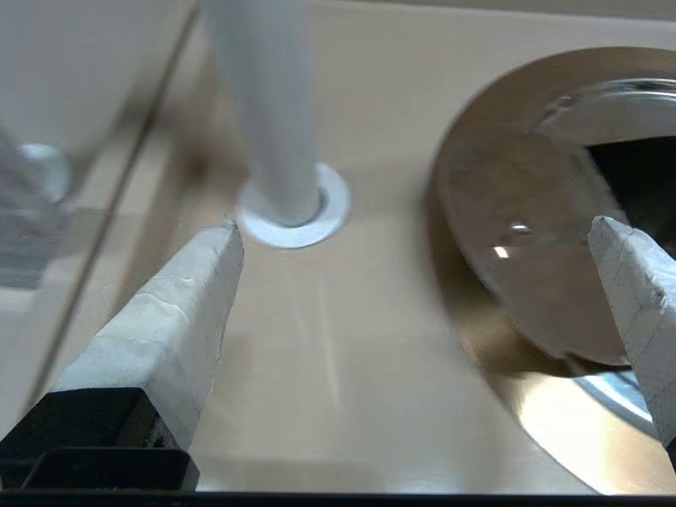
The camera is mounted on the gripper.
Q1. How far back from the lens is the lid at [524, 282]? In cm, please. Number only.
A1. 21.8

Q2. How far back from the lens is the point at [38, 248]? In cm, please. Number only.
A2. 22.0

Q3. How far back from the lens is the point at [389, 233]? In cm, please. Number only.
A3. 24.6

